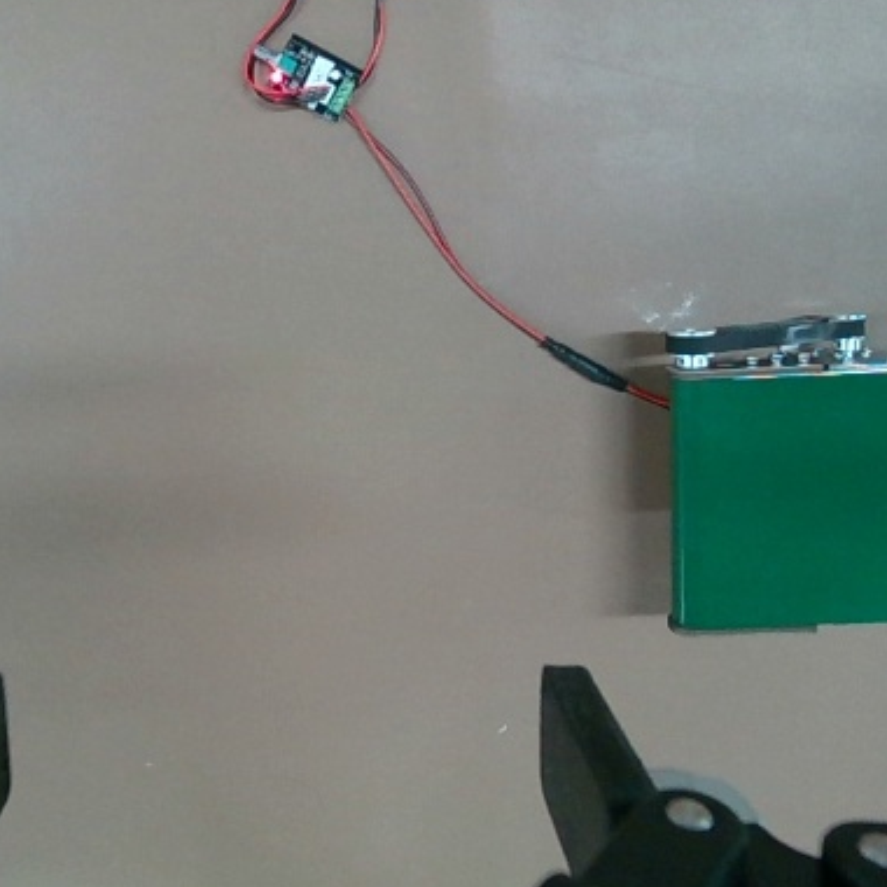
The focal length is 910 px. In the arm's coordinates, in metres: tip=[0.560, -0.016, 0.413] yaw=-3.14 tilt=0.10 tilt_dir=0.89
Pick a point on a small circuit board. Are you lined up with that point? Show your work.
Small circuit board: pixel (320, 80)
Where the gripper would land: (361, 338)
Offset right in the image ≈ -0.022 m
Offset up in the image ≈ 0.159 m
Image right, in the arm's axes = (cos(yaw), sin(yaw)) = (cos(-3.14), sin(-3.14)) = (-1.000, -0.002)
Image up, in the arm's axes = (-sin(yaw), cos(yaw)) = (0.002, -1.000)
Move = offset right × image right + offset up × image up = -0.022 × (-1.000, -0.002) + 0.159 × (0.002, -1.000) = (0.022, -0.159) m
New position = tip + move = (0.560, -0.016) + (0.022, -0.159) = (0.582, -0.175) m
Distance to move = √(0.022² + (-0.159)²) = 0.161 m
Lined up (within 0.02 m)? 0.161 ≥ 0.02, so no
